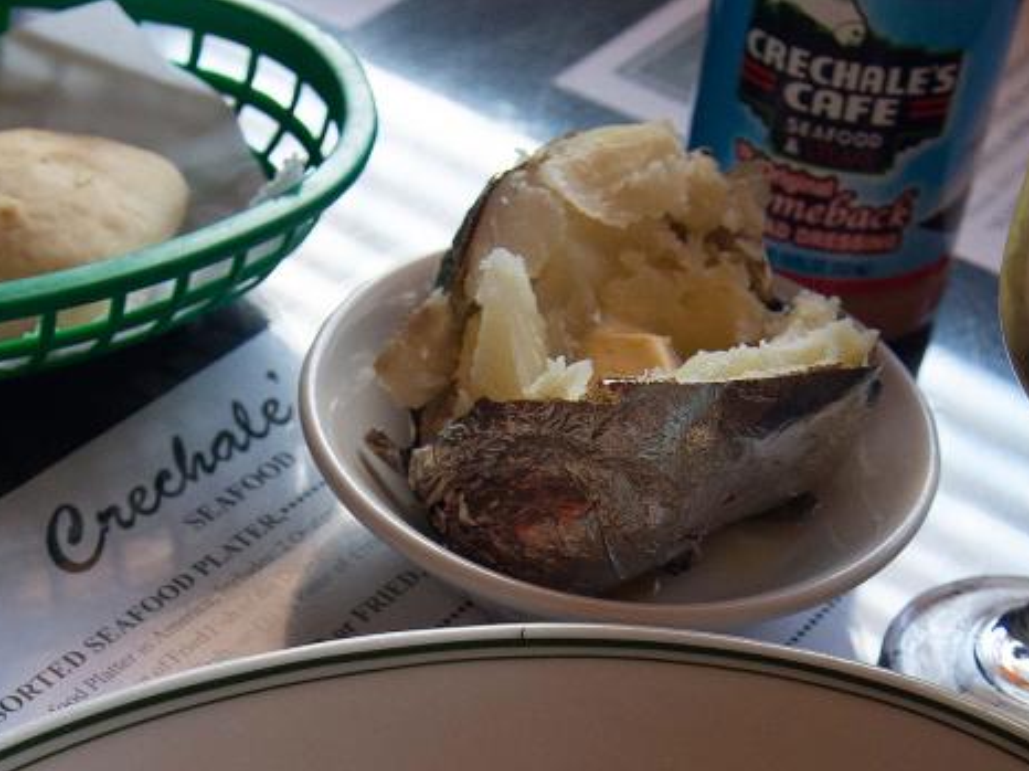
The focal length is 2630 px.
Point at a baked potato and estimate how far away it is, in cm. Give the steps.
Position in the image: (619, 365)
Edge pixels: (416, 491), (767, 272)
Size in the image = sqrt((767 - 416)^2 + (491 - 272)^2) = 414 px
True size: about 7.8 cm
Depth = focal length * true size / size in the image = 2630 * 7.8 / 414 = 49.6 cm
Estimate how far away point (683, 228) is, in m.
0.521
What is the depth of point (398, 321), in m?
0.532
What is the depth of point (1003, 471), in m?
0.568
